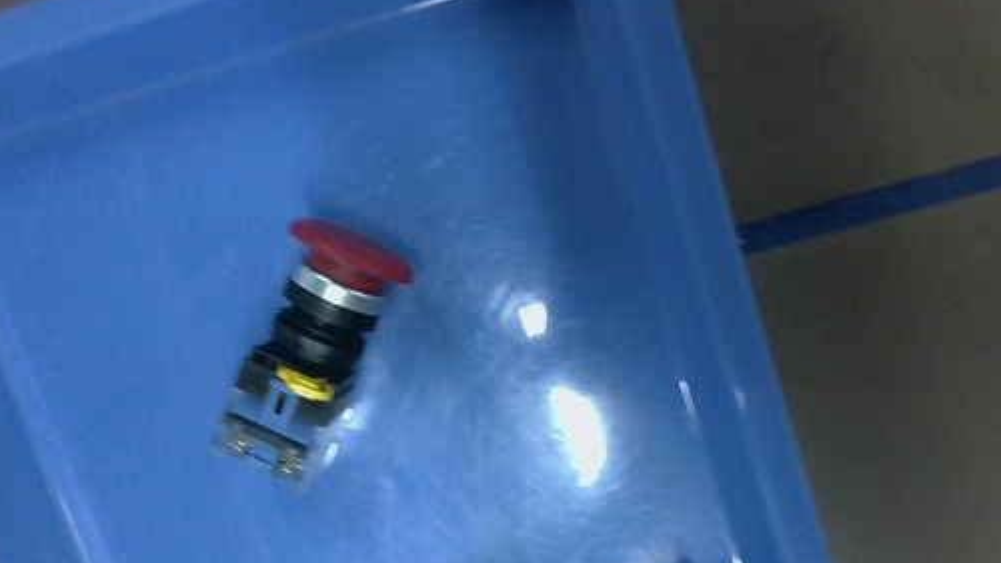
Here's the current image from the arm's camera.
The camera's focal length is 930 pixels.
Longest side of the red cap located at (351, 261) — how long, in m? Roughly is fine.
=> Around 0.03 metres long.
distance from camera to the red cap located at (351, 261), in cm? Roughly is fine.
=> Somewhere near 26 centimetres.
